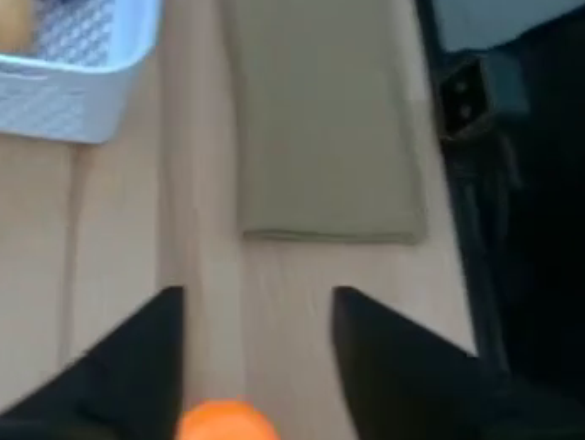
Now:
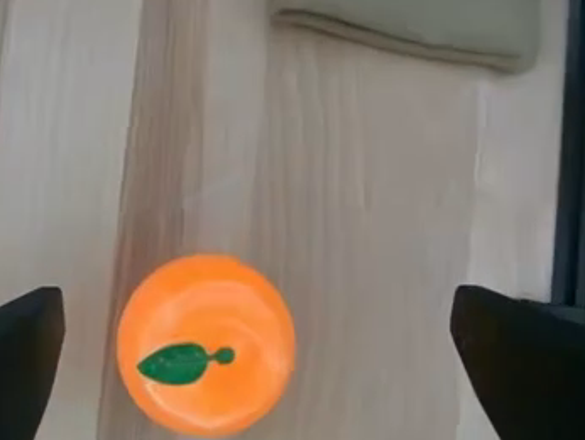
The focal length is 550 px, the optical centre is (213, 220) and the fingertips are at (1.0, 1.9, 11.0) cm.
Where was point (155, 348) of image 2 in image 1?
out of view
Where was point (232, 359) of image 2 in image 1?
out of view
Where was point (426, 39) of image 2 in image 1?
[348, 233]
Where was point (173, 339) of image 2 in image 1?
out of view
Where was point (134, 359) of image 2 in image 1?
out of view
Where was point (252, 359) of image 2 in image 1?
out of view
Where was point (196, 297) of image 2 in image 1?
[212, 425]
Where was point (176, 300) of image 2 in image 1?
[200, 430]
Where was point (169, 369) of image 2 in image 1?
out of view
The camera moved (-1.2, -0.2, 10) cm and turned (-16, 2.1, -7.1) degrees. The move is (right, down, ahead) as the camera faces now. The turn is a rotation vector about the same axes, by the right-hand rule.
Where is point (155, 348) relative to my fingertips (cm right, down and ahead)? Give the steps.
Match in image 1: out of view, so can't triangulate
Depth by eye ≈ 15.8 cm
Right of the camera = (x - centre x) * depth / focal length = (155 - 213) * 15.8 / 550 = -1.7 cm
Down from the camera = (y - centre y) * depth / focal length = (348 - 220) * 15.8 / 550 = 3.7 cm
From the fingertips = (right, down, depth) - fingertips = (-1.7, 3.7, 15.8) - (1.0, 1.9, 11.0) = (-2.7, 1.8, 4.8) cm
Would closing now pinch that exact spot? no
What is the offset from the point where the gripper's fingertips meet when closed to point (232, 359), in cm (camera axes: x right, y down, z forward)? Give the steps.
Match in image 1: out of view, so can't triangulate
Depth by eye ≈ 16.2 cm
Right of the camera = (x - centre x) * depth / focal length = (232 - 213) * 16.2 / 550 = 0.6 cm
Down from the camera = (y - centre y) * depth / focal length = (359 - 220) * 16.2 / 550 = 4.1 cm
From the fingertips = (right, down, depth) - fingertips = (0.6, 4.1, 16.2) - (1.0, 1.9, 11.0) = (-0.4, 2.2, 5.2) cm
Would closing now pinch that exact spot? no
